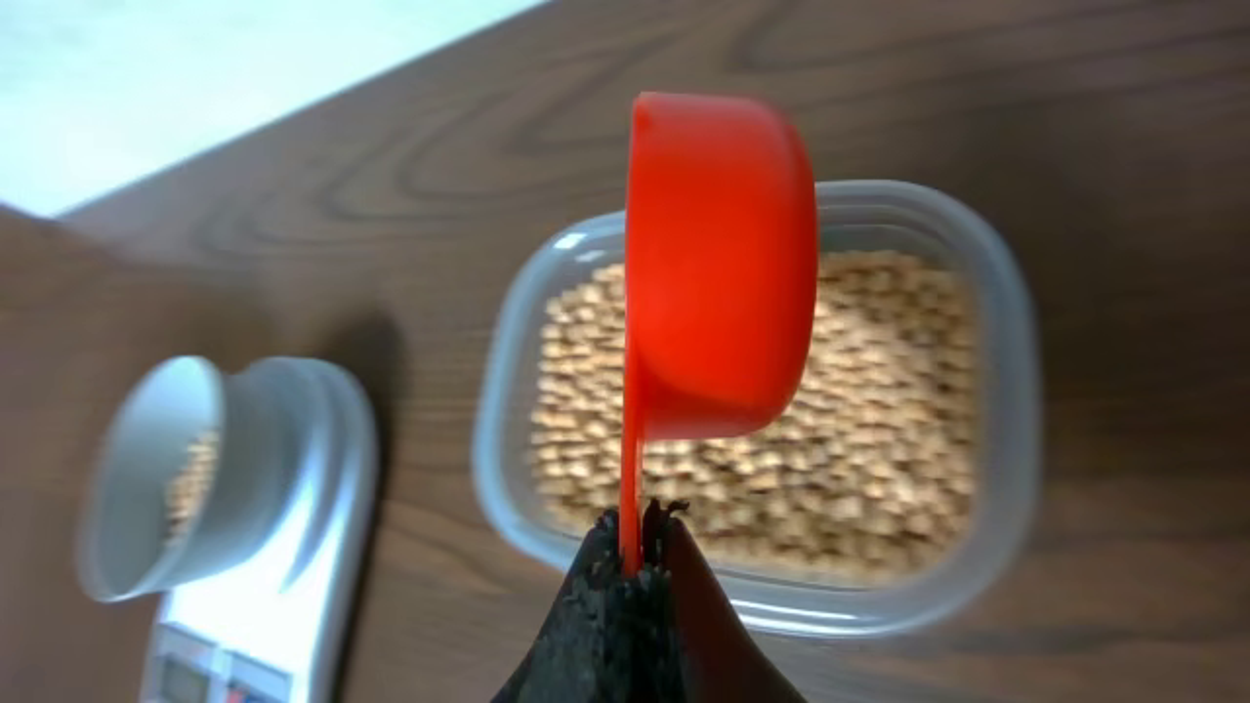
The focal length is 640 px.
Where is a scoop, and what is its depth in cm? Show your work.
Location: (723, 245)
Opposite edges: (627, 333), (809, 337)
Apparent size = sqrt((809 - 627)^2 + (337 - 333)^2) = 182 px
True size ≈ 2.7 cm
Distance = focal length * true size / apparent size = 640 * 2.7 / 182 = 9.5 cm
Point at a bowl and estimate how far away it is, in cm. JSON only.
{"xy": [883, 215], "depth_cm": 17.3}
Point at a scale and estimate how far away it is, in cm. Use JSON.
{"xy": [249, 631], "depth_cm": 33.2}
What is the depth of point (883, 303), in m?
0.181
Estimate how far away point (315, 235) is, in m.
0.471
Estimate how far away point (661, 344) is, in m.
0.087
